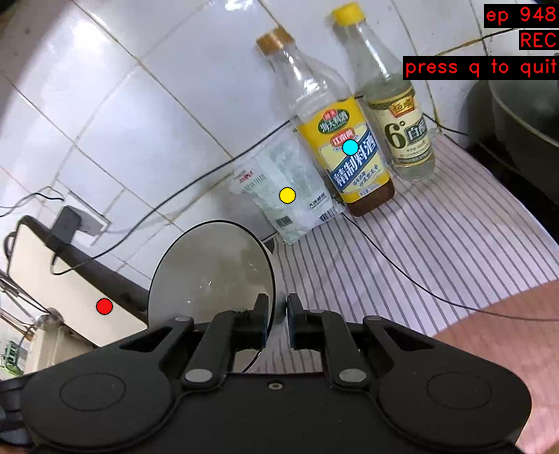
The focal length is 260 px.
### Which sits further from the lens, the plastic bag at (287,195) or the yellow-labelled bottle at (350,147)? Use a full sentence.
When the yellow-labelled bottle at (350,147) and the plastic bag at (287,195) are compared by camera distance, the farther is the plastic bag.

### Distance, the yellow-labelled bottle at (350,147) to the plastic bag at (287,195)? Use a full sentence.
Measured in 3D, the distance from the yellow-labelled bottle at (350,147) to the plastic bag at (287,195) is 4.2 inches.

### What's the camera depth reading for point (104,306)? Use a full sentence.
Point (104,306) sits 17.2 inches from the camera.

